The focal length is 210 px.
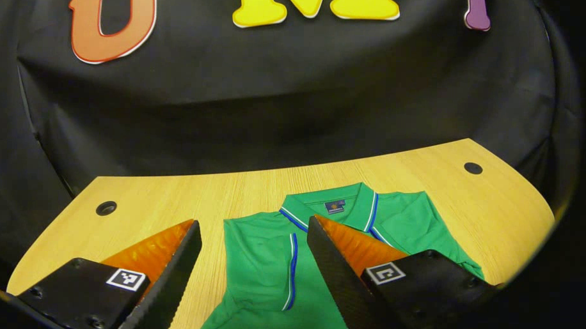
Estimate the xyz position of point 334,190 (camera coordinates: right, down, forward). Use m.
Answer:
(0.091, 0.063, 0.433)

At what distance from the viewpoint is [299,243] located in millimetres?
317

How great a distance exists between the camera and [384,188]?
0.443 meters

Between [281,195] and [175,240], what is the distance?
13.12 inches

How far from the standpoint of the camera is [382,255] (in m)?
0.099

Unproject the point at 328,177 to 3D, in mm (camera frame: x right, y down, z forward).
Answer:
(86, 37, 487)

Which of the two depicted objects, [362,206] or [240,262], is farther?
[362,206]

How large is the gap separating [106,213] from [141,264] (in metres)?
0.454

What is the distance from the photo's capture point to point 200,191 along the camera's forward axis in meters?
0.441

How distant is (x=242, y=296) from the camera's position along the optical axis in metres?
0.228

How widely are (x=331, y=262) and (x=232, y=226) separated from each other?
0.277m

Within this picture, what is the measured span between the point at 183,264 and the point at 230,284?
7.81 inches

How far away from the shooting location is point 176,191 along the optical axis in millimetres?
432

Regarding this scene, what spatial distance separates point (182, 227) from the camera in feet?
0.397

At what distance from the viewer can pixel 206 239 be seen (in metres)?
0.321

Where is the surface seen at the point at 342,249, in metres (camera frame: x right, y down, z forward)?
(0.031, 0.056, 0.109)

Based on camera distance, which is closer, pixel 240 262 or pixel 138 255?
pixel 138 255

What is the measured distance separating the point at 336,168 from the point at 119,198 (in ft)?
1.891

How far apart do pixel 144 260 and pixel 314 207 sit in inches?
13.09

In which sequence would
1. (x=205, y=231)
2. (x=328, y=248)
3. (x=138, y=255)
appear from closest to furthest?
(x=138, y=255) → (x=328, y=248) → (x=205, y=231)

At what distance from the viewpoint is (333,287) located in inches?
3.96

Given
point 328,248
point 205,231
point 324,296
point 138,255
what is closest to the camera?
point 138,255

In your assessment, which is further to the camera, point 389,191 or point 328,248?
point 389,191
